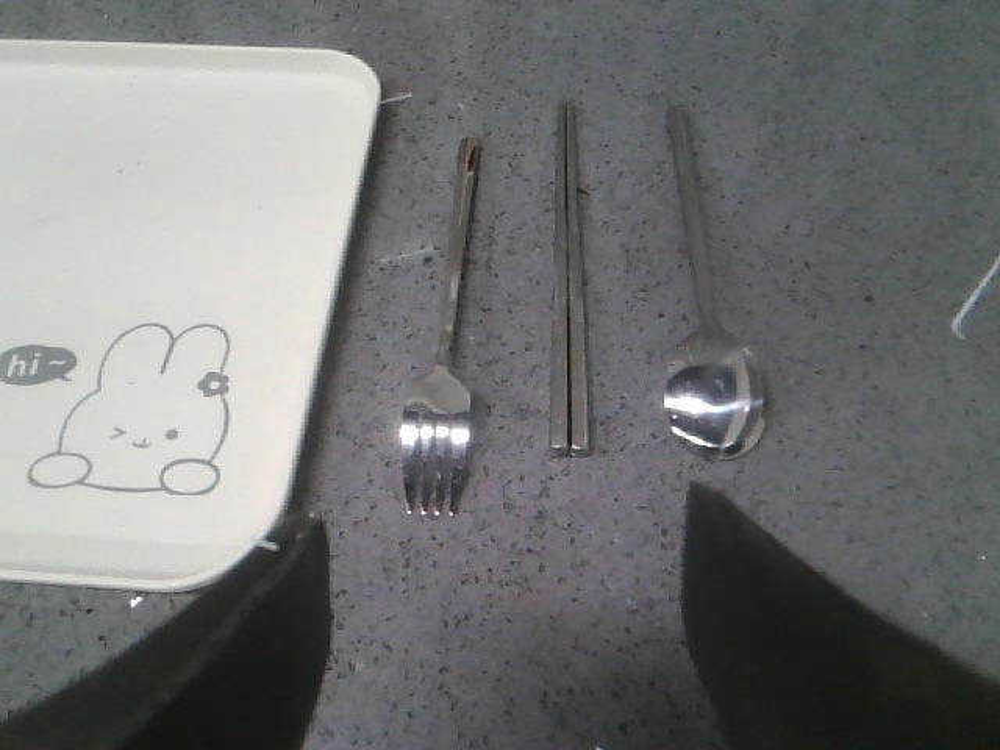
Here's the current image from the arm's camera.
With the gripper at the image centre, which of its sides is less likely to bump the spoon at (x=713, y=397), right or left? left
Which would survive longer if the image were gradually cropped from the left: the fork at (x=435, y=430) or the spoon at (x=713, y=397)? the spoon
